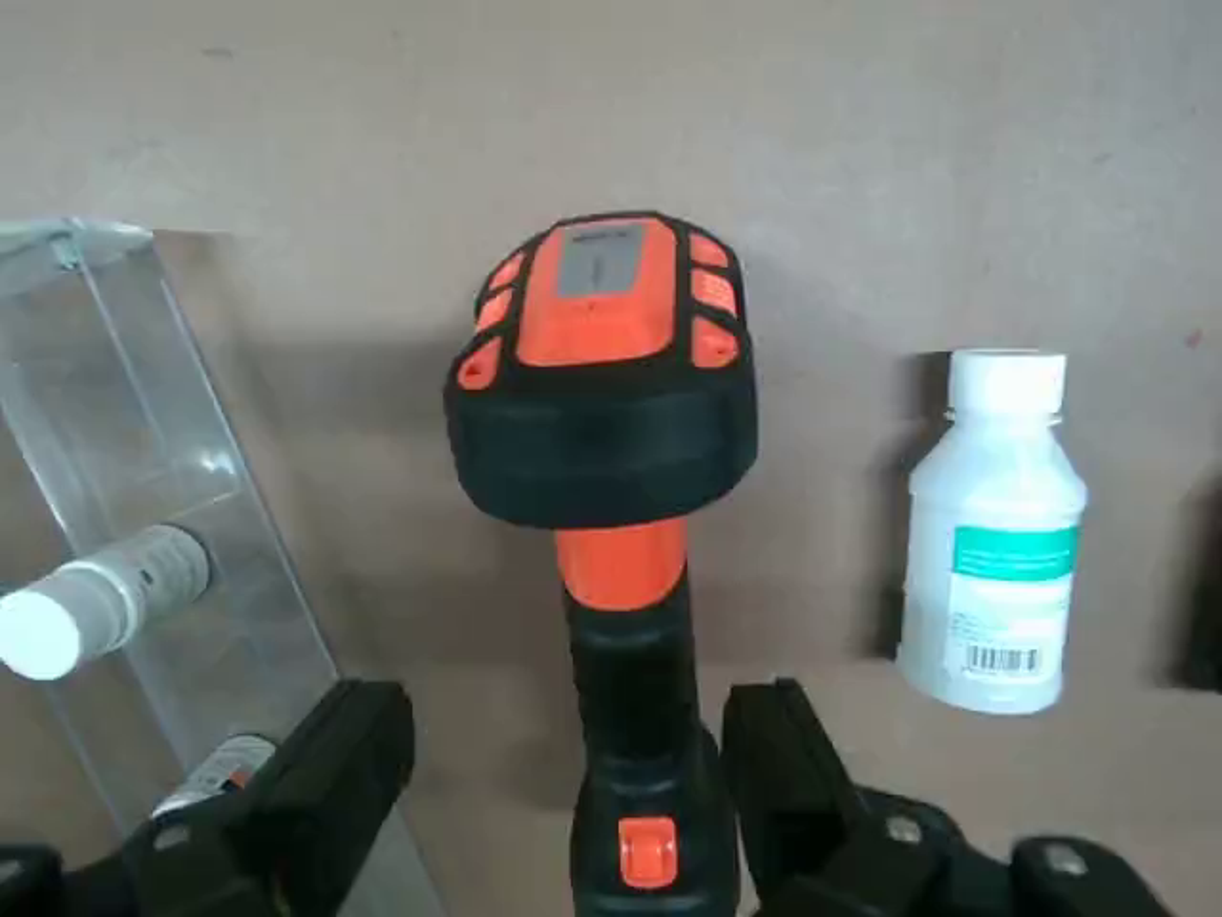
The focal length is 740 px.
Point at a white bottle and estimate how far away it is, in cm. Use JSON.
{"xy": [999, 495], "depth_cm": 19.5}
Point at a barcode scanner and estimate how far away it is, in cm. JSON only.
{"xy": [600, 390], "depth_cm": 14.4}
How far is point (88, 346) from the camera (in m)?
0.243
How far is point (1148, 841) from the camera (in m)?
0.259
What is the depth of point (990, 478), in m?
0.197
